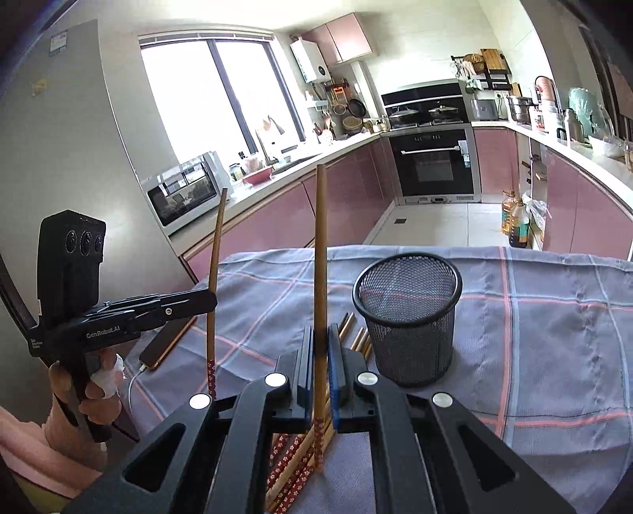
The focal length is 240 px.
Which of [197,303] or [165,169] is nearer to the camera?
[197,303]

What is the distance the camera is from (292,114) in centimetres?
205.2

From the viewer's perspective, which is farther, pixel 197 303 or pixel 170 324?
pixel 170 324

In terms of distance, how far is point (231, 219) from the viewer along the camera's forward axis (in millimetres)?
850

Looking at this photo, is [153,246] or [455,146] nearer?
[153,246]

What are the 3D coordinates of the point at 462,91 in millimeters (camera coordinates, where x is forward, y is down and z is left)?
(1596, -1846, -1467)

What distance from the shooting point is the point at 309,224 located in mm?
1238

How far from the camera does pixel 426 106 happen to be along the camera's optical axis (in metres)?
1.823

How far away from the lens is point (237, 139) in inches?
62.30

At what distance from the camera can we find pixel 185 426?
2.05 inches

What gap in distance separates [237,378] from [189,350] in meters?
0.132

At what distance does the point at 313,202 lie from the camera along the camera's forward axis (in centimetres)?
126.3

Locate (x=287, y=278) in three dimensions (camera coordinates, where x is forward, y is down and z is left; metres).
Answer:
(0.438, 0.009, 0.055)

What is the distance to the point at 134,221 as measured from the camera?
48.9 centimetres

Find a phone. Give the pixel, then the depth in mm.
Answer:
(166, 344), 369 mm

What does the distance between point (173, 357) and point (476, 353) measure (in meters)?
0.435

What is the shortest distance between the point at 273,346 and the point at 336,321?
0.090 meters

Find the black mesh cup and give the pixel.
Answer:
(408, 316)

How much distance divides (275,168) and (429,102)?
1716mm
